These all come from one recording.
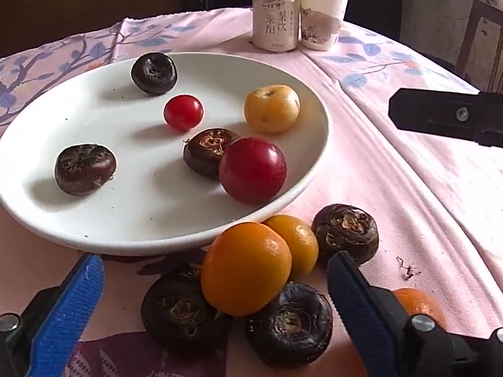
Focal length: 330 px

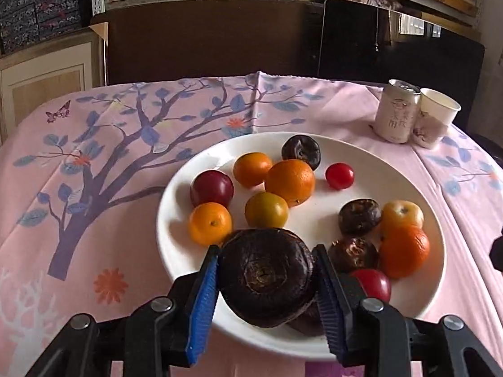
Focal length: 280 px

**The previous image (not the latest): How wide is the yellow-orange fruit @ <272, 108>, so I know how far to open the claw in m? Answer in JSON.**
{"answer_m": 0.043}

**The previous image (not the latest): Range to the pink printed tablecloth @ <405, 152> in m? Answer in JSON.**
{"answer_m": 0.244}

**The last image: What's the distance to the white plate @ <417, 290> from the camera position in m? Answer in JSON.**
{"answer_m": 0.185}

